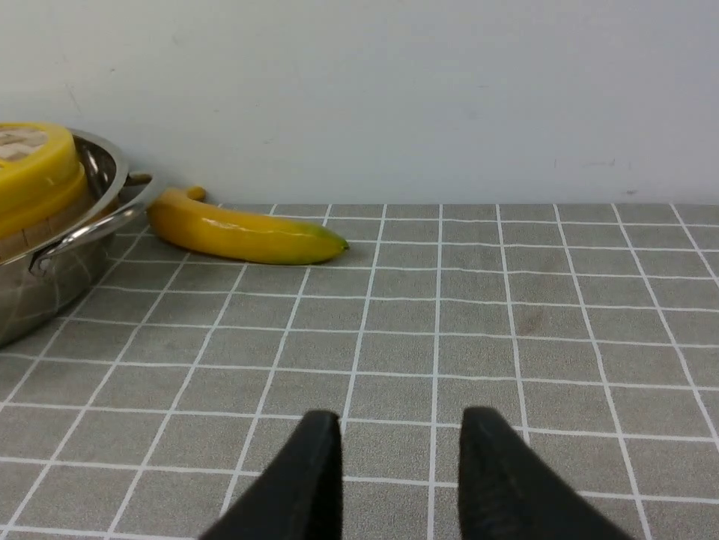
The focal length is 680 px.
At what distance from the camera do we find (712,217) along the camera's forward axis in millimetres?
550

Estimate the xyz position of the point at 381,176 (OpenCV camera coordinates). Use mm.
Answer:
(19, -82, 597)

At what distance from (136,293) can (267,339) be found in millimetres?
119

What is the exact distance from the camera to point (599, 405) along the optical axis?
0.364 m

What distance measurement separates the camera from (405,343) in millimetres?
424

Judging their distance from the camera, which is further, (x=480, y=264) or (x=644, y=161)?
(x=644, y=161)

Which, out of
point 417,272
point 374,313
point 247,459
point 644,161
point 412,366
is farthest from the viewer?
point 644,161

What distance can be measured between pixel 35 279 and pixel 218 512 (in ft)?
0.652

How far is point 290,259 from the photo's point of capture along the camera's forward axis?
50.4 cm

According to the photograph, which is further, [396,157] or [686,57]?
[396,157]

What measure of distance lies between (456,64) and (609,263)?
194 mm

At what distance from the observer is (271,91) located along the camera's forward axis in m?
0.565

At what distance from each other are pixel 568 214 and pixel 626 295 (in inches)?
5.06

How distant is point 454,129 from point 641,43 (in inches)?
6.01

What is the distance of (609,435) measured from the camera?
1.130 feet

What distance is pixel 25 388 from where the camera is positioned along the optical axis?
1.335 ft

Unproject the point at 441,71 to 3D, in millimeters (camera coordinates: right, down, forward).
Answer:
(65, -157, 540)

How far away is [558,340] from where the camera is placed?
0.416 metres

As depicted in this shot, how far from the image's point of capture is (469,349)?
414mm

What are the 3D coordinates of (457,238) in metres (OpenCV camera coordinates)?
(0.079, -0.026, 0.543)

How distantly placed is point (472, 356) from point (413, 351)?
0.037m

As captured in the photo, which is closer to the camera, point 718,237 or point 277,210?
point 718,237

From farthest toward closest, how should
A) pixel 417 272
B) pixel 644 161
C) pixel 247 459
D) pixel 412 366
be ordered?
pixel 644 161 > pixel 417 272 > pixel 412 366 > pixel 247 459
